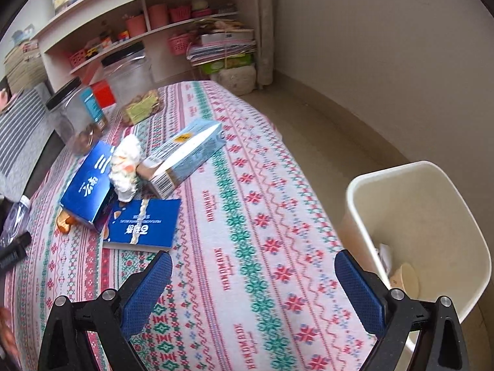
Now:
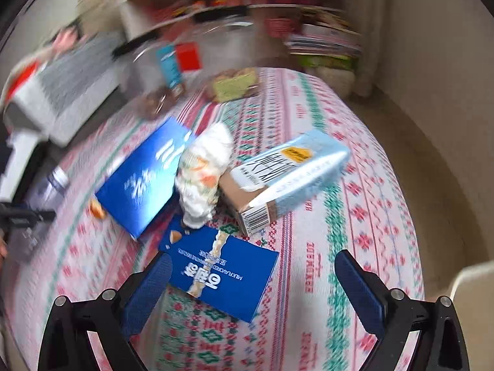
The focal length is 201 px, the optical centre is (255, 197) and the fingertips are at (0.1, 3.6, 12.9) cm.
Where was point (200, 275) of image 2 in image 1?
[136, 229]
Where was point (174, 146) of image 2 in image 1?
[105, 158]
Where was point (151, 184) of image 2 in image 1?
[95, 184]
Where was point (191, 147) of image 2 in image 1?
[114, 153]
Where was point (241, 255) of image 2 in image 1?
[158, 208]
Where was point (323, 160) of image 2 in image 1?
[200, 135]
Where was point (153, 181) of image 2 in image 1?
[96, 182]
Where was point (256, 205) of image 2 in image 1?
[158, 173]
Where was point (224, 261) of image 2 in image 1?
[148, 215]
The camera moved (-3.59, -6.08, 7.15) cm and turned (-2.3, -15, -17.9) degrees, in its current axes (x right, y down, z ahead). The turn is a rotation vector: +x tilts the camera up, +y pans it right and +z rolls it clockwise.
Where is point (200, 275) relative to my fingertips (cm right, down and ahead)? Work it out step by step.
In image 1: (136, 229)
Lens distortion: too large to triangulate
Estimated depth ≈ 13.0 cm
Right of the camera ≈ -3.8 cm
Down from the camera ≈ 5.5 cm
From the fingertips = (right, down, depth) − fingertips = (-3.8, 5.5, 13.0) − (0.1, 3.6, 12.9) = (-3.9, 1.9, 0.1) cm
Is that point where the fingertips would close? maybe
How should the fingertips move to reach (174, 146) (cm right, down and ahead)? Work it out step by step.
In image 1: (105, 158)
Lens distortion: too large to triangulate
Estimated depth ≈ 16.4 cm
Right of the camera ≈ -7.2 cm
Down from the camera ≈ -4.5 cm
From the fingertips = (right, down, depth) − fingertips = (-7.2, -4.5, 16.4) − (0.1, 3.6, 12.9) = (-7.3, -8.1, 3.5) cm
Is that point where the fingertips would close? no
